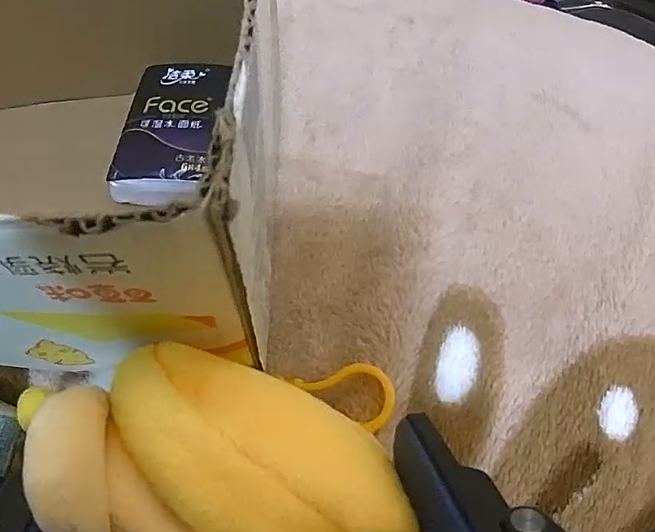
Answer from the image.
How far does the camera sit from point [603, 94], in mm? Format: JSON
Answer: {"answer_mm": 244}
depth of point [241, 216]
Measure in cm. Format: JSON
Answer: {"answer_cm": 8.5}
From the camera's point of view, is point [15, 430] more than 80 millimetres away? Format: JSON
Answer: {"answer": true}
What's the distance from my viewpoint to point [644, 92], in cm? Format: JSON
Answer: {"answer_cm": 25.0}
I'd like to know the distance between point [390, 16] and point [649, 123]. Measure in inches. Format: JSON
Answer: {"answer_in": 6.4}
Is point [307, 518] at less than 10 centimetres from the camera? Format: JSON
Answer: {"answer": true}
